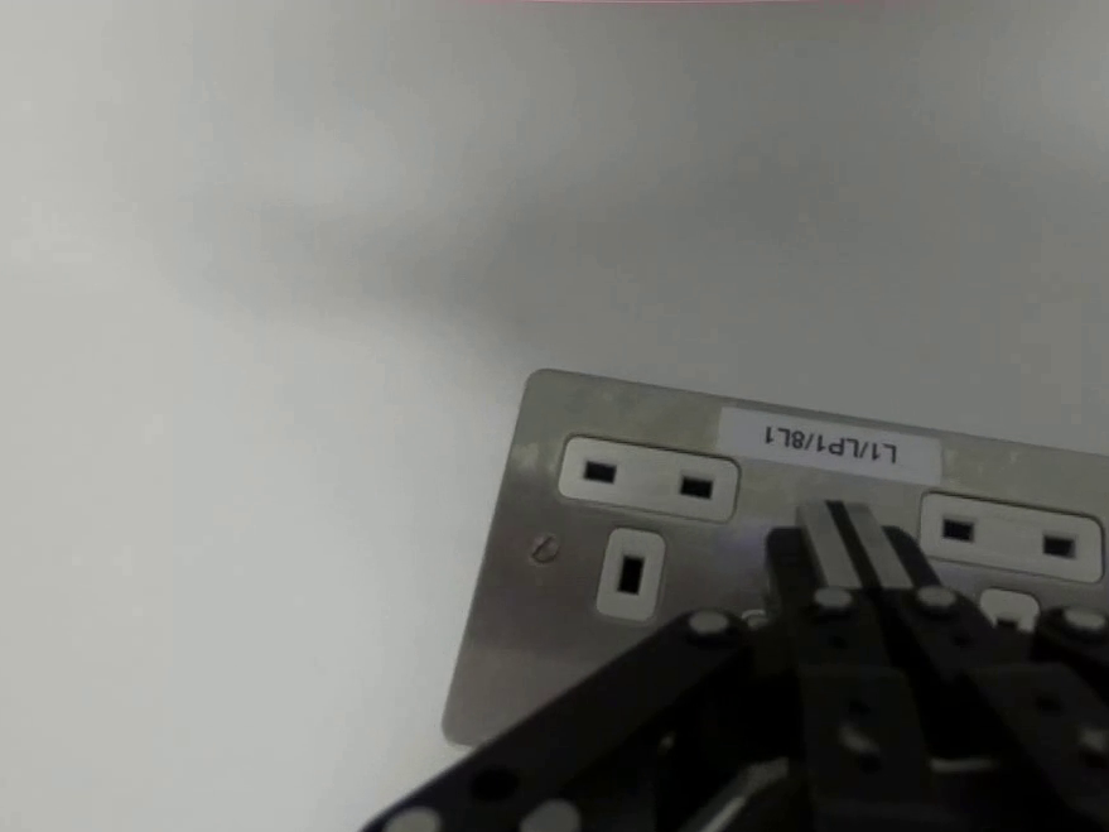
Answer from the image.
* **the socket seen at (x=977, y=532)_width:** 14mm
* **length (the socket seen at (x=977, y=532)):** 40mm
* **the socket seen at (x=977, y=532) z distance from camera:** 191mm
